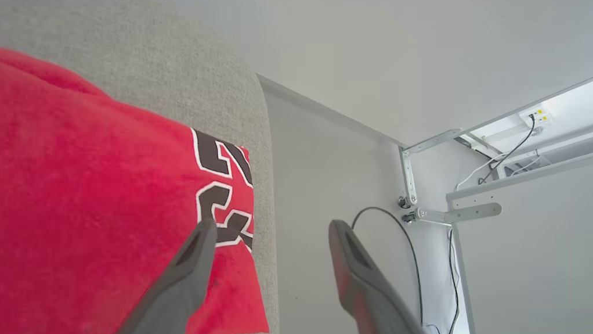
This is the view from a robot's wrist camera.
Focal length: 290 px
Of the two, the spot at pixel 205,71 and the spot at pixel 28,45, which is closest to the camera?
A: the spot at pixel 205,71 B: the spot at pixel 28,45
B
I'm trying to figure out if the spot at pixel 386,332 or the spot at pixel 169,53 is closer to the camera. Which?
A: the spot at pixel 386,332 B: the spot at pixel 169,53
A
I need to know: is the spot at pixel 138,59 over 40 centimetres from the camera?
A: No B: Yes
A
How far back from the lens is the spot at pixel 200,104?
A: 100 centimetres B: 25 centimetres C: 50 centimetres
B
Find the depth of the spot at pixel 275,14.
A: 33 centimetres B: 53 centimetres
B
